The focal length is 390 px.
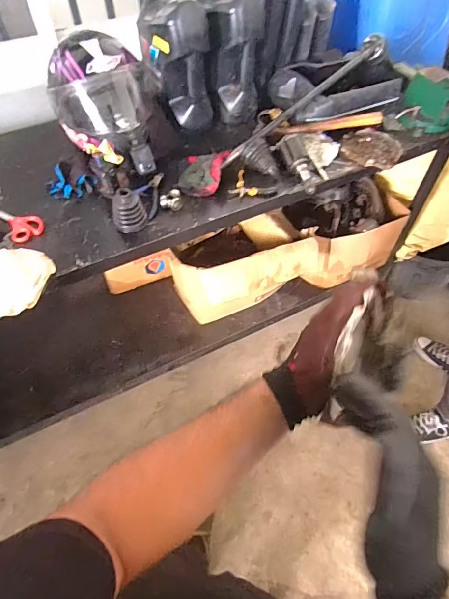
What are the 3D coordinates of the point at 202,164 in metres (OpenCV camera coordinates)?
(-0.060, -0.366, 1.051)

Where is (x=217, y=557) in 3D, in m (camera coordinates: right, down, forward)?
(-0.022, 0.876, 1.330)

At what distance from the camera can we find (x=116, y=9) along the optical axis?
5.114 feet

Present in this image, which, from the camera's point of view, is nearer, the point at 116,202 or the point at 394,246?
the point at 116,202

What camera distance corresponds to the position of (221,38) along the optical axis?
3.538 feet

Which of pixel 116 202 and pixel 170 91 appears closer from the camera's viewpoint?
pixel 116 202

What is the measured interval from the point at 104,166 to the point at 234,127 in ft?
1.58

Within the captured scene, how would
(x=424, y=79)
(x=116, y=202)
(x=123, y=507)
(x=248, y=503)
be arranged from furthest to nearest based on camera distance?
(x=248, y=503) > (x=424, y=79) > (x=116, y=202) > (x=123, y=507)

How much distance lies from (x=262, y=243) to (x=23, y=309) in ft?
2.76

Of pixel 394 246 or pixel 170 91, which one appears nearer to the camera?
pixel 170 91

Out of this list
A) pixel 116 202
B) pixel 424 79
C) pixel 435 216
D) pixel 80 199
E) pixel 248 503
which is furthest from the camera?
pixel 435 216

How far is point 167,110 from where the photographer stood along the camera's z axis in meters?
1.13

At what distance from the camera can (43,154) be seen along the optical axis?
48.15 inches

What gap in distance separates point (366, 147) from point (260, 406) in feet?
3.18

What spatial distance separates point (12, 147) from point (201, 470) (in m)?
1.20

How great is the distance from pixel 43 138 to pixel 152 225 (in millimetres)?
587

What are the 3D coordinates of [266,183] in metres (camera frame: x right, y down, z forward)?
(0.115, -0.315, 1.047)

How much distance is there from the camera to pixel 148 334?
1550mm

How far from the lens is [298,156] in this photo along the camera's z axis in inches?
40.27

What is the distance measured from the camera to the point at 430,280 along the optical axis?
5.777 ft

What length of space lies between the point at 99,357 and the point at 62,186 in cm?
66.9

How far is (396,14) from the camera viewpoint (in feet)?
4.78

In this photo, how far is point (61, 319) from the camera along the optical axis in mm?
1487
